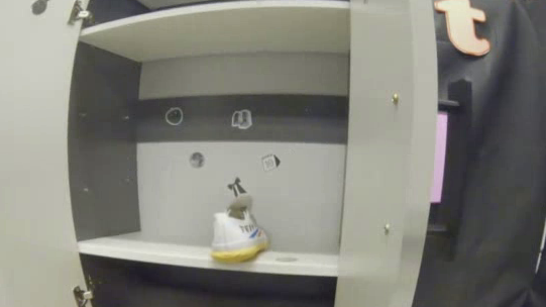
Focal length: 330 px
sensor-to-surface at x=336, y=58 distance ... 71.5 centimetres
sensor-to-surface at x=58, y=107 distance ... 46.1 centimetres
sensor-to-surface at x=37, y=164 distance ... 41.2 centimetres
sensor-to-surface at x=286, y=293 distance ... 70.4 centimetres
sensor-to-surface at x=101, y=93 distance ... 60.0 centimetres
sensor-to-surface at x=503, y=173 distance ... 84.1 centimetres
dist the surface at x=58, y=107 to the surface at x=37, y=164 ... 11.7 centimetres
